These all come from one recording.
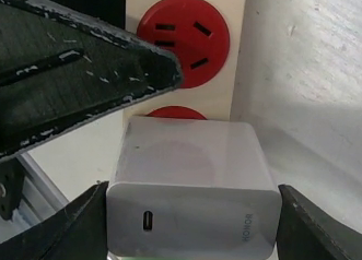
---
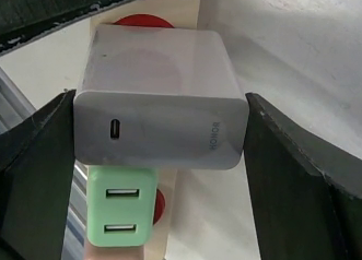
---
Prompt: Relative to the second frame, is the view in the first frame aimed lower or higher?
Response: higher

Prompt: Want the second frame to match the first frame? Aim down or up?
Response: up

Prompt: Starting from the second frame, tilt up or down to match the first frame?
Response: up

